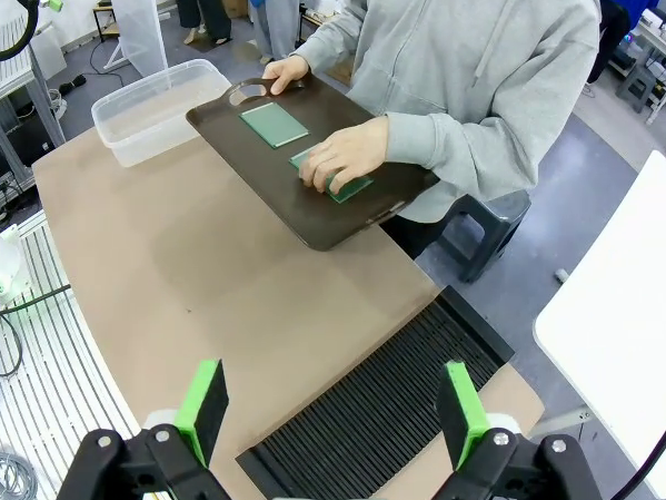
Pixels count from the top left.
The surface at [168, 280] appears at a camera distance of 709 millimeters.
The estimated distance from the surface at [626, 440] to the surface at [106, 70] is 3215 millimeters.
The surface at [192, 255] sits 741 millimeters from the camera.
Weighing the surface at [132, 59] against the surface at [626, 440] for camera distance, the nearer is the surface at [626, 440].
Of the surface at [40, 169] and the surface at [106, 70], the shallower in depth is the surface at [40, 169].
